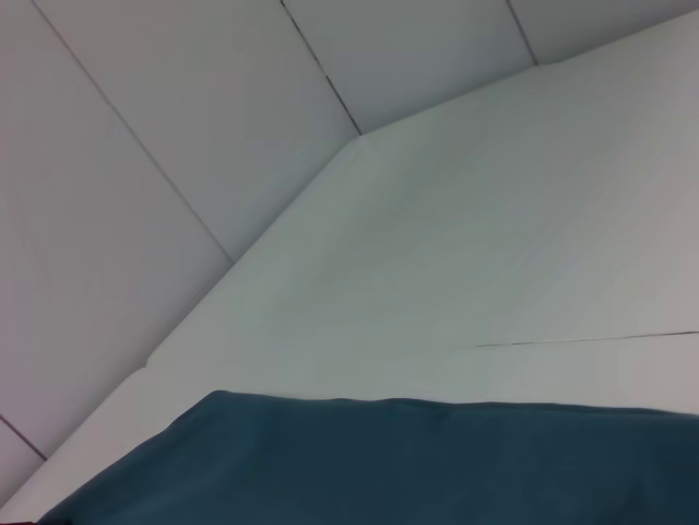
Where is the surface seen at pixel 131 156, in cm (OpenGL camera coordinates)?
(-31.9, 15.4, -94.9)

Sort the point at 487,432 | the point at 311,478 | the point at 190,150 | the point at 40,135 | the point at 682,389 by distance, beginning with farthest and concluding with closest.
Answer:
the point at 190,150
the point at 40,135
the point at 311,478
the point at 487,432
the point at 682,389

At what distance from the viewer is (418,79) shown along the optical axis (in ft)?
3.595

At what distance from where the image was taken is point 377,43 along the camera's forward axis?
1.089 metres

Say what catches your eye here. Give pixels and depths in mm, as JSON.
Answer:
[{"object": "shirt", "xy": [437, 465], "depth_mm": 423}]

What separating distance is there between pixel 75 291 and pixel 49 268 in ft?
0.145

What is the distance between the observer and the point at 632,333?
16.70 inches

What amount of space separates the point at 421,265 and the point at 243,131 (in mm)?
528

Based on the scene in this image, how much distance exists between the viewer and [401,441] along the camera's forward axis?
1.512 feet

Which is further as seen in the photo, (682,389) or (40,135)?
(40,135)

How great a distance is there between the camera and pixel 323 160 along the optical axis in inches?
47.25

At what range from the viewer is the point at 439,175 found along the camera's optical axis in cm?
84.4

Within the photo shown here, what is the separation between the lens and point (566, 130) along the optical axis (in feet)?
2.411

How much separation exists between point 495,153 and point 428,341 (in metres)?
0.334

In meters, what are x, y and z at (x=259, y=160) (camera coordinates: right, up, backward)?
(-0.160, 0.175, -1.103)

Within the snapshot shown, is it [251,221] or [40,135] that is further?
[251,221]

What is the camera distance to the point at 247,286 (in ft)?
3.028

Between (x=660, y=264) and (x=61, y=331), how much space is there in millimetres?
723
